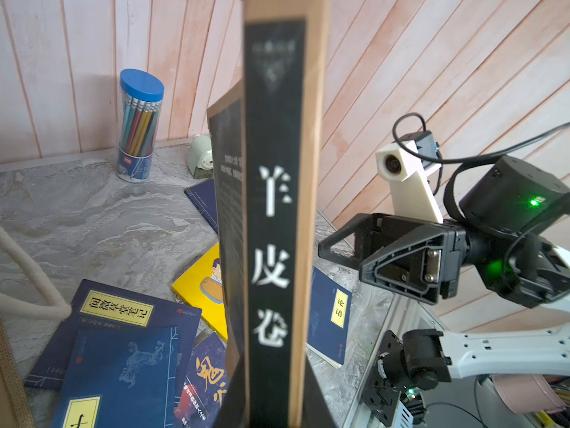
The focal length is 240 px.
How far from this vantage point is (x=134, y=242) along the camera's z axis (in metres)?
0.432

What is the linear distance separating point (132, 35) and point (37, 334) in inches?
19.25

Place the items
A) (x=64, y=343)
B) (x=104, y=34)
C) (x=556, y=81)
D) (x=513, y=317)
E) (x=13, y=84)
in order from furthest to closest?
(x=513, y=317)
(x=556, y=81)
(x=104, y=34)
(x=13, y=84)
(x=64, y=343)

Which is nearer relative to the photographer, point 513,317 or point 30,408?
point 30,408

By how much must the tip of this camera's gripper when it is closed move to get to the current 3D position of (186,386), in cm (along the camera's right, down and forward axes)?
(-13.7, 18.0, 23.7)

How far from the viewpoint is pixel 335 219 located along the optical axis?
2.794 feet

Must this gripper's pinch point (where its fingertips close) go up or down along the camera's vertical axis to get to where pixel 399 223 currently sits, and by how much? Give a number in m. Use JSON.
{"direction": "up", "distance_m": 0.042}

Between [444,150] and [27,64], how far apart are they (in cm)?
85.8

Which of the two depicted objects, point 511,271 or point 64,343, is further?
point 64,343

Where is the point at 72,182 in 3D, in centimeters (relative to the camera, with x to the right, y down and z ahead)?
(-41.1, -5.8, 44.0)

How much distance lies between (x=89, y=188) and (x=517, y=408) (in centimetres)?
113.2

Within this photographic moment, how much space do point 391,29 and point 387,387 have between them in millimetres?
770

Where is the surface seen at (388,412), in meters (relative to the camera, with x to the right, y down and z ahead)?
(0.201, 0.363, 0.472)

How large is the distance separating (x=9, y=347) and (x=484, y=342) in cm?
71.5

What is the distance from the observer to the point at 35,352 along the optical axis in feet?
0.942

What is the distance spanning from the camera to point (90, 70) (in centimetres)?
42.7

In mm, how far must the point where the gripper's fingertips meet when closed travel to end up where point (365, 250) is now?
205

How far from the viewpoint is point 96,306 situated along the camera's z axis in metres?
0.334

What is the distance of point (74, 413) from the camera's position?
0.257 m

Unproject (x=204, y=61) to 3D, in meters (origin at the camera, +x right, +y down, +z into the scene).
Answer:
(-0.201, -0.352, 0.589)

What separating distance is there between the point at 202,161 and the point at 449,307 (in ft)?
2.666

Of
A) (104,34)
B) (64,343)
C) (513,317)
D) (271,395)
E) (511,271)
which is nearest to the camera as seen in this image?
(271,395)

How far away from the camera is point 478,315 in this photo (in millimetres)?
712

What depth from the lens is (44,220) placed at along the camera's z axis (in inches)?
14.95

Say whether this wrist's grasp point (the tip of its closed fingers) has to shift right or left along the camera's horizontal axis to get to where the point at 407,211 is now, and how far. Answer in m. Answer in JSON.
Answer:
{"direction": "right", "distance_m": 0.133}

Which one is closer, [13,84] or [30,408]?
[30,408]

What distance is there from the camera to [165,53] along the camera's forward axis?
20.08 inches
